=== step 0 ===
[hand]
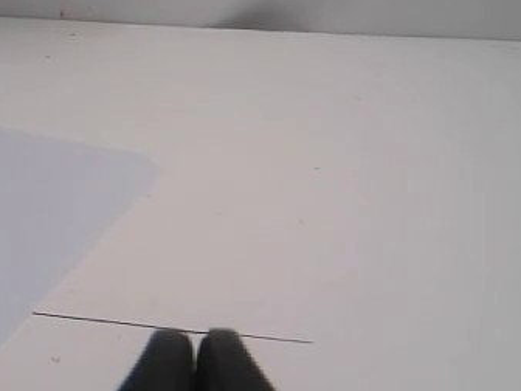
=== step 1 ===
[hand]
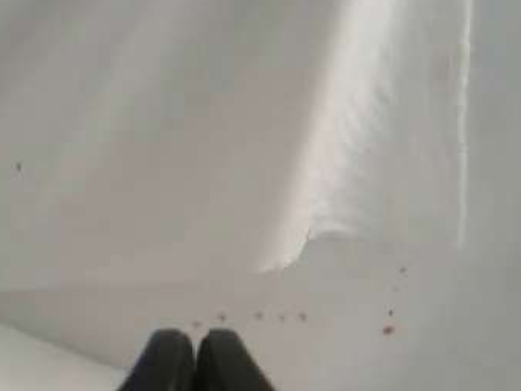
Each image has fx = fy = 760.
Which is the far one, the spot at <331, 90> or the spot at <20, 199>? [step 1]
the spot at <20, 199>
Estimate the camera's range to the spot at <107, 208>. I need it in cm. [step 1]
about 75.6 centimetres
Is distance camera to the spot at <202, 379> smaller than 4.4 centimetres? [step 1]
nope
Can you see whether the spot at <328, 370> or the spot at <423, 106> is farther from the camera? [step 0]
the spot at <423, 106>
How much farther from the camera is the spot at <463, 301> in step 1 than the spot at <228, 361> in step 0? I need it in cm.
59.1 centimetres
